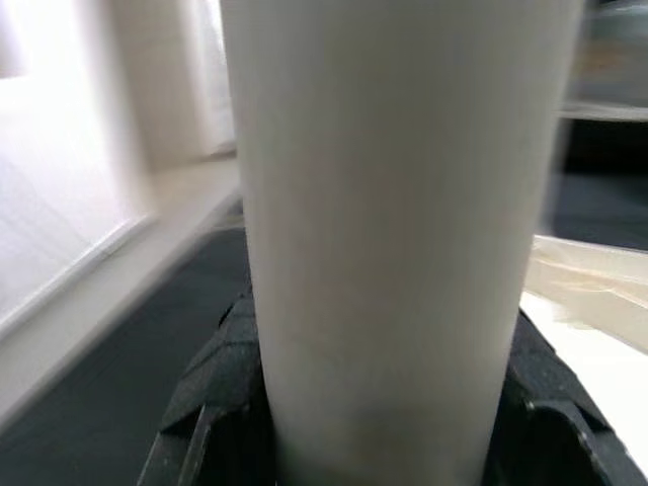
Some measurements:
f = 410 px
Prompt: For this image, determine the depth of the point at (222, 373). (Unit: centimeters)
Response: I'd say 6.2 cm.

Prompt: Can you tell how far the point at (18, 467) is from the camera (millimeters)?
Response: 250 mm, roughly.

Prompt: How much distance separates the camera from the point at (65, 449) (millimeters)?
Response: I'd estimate 258 mm.

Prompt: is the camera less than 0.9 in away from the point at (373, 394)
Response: No.

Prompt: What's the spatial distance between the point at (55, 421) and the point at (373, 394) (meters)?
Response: I'd say 0.312 m.

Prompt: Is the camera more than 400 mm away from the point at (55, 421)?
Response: No.

